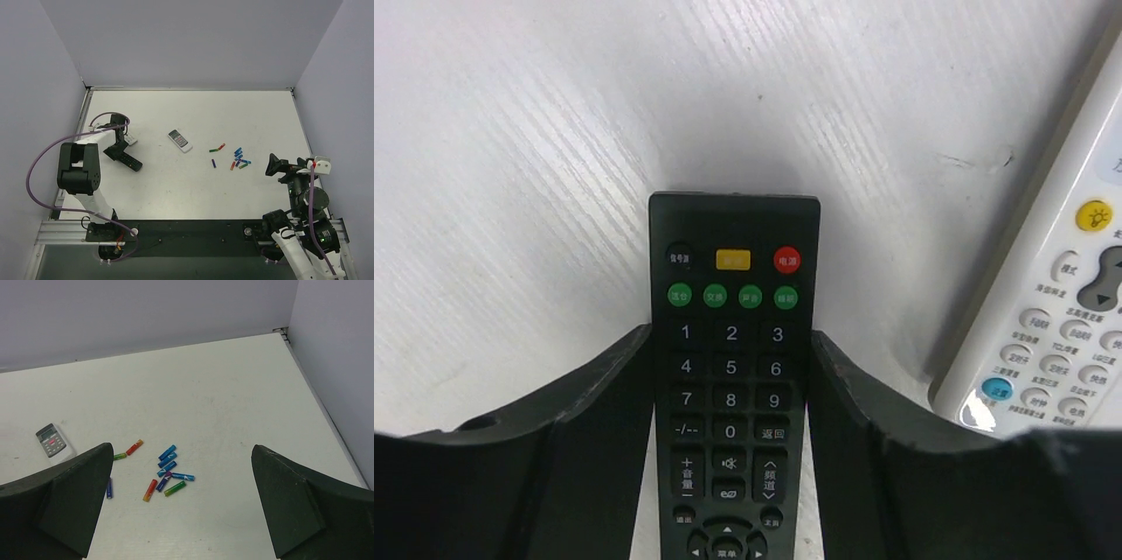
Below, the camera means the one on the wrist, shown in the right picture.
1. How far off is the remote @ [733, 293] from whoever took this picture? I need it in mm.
127 millimeters.
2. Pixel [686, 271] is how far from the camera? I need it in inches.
4.9 inches.
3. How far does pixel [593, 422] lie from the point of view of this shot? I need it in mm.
83 millimeters.
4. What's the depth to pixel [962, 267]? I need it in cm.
14.1 centimeters.
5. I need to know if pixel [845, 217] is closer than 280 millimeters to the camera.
Yes.
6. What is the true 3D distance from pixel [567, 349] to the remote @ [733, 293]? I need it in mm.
66 millimeters.
